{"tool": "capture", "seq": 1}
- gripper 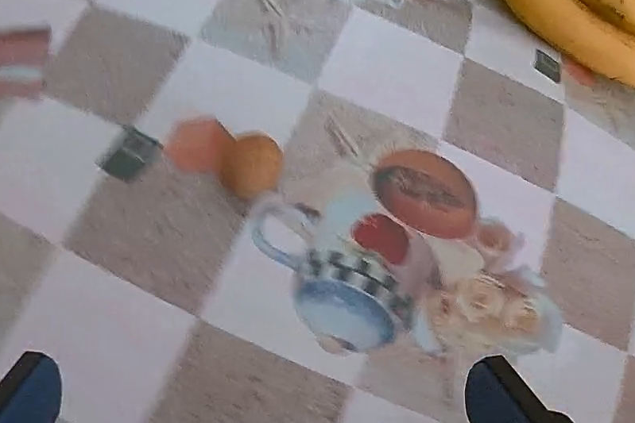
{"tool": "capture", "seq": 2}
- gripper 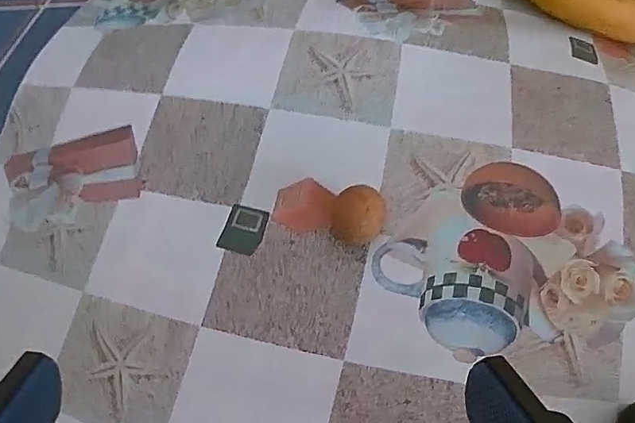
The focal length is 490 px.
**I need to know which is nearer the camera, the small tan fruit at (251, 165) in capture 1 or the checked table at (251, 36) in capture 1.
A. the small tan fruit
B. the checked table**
A

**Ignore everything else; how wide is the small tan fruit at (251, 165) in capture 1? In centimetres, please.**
2.4 centimetres

